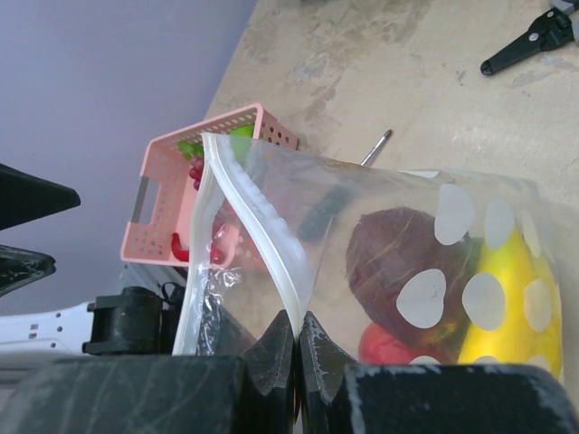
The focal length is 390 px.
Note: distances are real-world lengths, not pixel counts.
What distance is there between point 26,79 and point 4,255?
47.3 centimetres

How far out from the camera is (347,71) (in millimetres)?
520

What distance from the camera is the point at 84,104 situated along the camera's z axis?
25.48 inches

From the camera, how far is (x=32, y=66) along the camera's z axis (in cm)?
59.1

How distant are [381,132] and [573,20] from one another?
20.1 centimetres

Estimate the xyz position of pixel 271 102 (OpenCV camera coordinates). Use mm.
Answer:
(-27, -179, 618)

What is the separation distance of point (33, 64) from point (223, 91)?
11.62 inches

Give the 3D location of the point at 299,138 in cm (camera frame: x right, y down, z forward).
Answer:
(1.5, -10.9, 54.8)

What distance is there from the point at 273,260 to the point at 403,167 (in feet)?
1.079

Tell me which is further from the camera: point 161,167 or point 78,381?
point 161,167

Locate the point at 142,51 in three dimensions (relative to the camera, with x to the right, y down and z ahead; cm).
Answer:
(-24.9, -28.1, 67.3)

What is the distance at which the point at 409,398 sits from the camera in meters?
0.032

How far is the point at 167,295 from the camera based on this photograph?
65.7 cm

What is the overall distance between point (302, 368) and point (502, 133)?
351mm

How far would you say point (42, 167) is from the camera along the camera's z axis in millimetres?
641

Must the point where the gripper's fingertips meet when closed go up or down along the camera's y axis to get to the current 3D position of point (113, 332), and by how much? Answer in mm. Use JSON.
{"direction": "down", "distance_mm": 95}

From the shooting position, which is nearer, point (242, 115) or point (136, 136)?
point (242, 115)

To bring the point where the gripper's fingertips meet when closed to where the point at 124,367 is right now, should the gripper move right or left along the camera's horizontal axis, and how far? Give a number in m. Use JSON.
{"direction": "left", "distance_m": 0.017}

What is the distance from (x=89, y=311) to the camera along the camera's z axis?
46.5 cm

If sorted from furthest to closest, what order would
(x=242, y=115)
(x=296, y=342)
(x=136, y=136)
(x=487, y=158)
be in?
(x=136, y=136), (x=242, y=115), (x=487, y=158), (x=296, y=342)

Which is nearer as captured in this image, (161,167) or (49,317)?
(49,317)

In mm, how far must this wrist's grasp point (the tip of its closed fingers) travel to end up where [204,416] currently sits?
117

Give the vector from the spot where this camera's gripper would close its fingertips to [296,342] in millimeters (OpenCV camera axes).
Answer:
(-1, -4, -39)

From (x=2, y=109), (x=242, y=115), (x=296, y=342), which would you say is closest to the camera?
(x=296, y=342)

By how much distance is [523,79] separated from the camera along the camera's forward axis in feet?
1.170

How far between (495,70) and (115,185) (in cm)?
62.7

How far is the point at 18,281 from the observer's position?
0.816ft
